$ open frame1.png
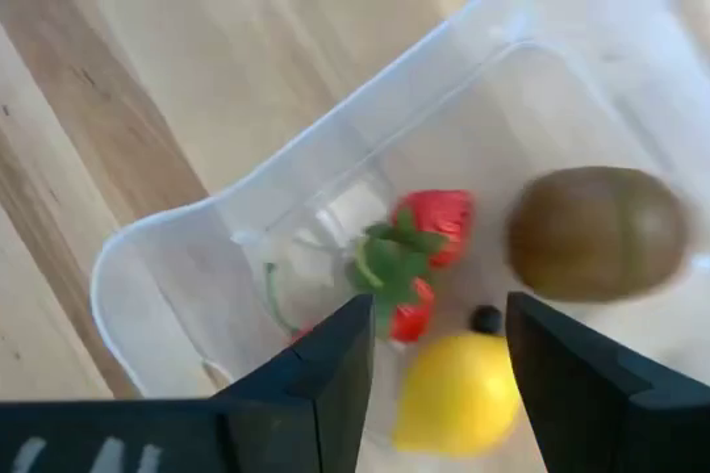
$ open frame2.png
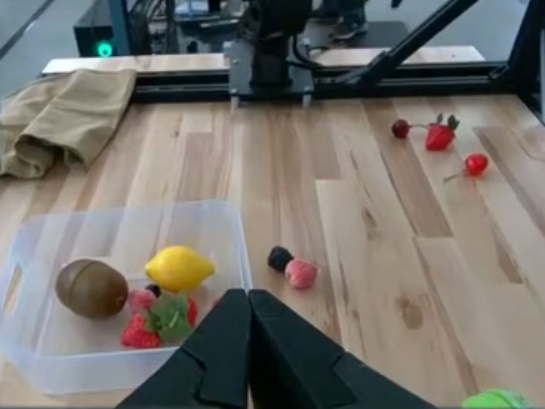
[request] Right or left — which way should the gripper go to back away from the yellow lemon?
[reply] right
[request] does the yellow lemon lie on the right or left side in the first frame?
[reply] right
